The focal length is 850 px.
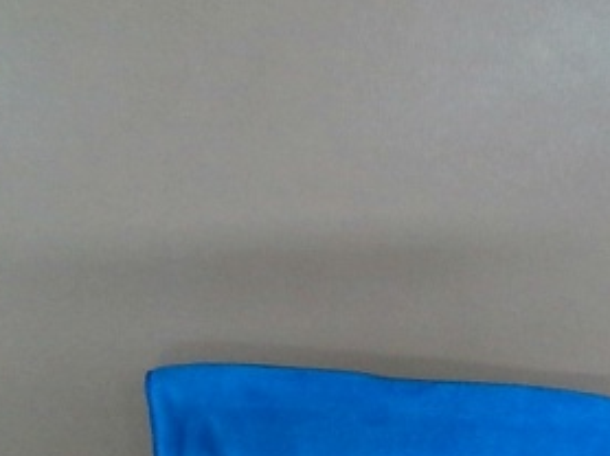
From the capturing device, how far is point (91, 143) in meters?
0.52

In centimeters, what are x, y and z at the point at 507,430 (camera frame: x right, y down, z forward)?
(11.8, 11.8, 47.7)

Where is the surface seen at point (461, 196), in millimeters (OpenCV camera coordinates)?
(88, -18, 471)

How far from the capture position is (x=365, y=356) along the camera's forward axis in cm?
49.6

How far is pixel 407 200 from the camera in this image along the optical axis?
47.9 centimetres

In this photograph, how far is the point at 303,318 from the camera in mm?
501

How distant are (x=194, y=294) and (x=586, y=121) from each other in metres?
0.24

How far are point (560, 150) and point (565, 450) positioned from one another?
6.85 inches

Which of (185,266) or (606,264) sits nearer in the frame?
(606,264)

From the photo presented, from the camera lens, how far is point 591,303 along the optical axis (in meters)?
0.46

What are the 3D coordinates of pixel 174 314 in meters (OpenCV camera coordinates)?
(-0.075, 0.052, 0.518)

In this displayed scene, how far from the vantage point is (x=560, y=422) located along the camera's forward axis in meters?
0.47

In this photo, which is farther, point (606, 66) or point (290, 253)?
point (290, 253)

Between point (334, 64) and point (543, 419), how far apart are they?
0.23 m

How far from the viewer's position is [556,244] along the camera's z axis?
462 mm

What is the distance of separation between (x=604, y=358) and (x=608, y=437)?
4.6 cm

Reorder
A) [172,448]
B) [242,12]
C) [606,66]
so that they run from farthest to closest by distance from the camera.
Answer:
1. [172,448]
2. [242,12]
3. [606,66]

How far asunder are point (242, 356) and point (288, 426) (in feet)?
0.16

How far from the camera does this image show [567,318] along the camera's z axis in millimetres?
465

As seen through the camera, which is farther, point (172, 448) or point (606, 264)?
point (172, 448)

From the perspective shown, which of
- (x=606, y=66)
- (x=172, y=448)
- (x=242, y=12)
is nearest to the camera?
(x=606, y=66)

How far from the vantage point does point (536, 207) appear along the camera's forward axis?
462mm

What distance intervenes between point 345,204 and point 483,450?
6.49 inches
